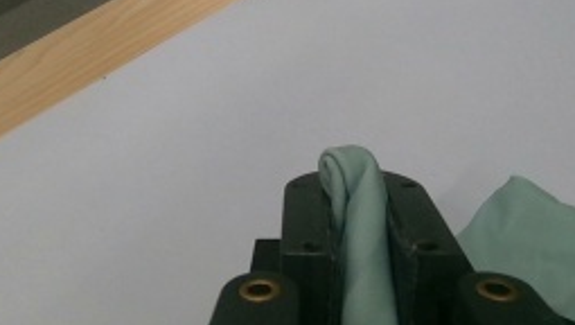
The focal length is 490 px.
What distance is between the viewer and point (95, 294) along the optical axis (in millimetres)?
231

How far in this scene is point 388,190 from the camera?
104 millimetres

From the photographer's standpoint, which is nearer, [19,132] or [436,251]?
[436,251]

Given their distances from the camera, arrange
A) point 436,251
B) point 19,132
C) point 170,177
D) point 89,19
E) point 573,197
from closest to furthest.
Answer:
point 436,251, point 573,197, point 170,177, point 19,132, point 89,19

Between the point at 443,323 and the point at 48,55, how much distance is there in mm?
362

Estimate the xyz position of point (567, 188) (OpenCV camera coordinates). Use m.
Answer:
(0.137, 0.013, 0.234)

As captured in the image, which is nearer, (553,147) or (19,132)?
(553,147)

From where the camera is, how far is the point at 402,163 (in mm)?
253

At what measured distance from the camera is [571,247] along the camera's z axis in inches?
7.60

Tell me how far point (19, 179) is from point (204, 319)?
0.139 metres

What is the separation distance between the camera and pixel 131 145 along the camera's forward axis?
279 millimetres

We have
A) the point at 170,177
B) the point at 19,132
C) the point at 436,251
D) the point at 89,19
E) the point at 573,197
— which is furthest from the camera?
the point at 89,19

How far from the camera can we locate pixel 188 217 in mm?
249

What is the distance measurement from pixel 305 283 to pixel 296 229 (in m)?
0.011

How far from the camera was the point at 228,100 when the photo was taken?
11.42 inches

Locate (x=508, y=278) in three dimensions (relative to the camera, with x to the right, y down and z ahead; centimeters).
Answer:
(3.4, 1.8, 7.3)

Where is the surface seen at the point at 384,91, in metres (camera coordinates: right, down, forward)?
(0.056, -0.040, 0.281)

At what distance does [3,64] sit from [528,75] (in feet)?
1.158

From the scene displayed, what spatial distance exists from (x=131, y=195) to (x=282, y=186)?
80mm

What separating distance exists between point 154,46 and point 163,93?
0.239 feet

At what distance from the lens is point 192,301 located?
0.224 meters

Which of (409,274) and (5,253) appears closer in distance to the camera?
(409,274)

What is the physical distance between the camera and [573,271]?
0.613 feet
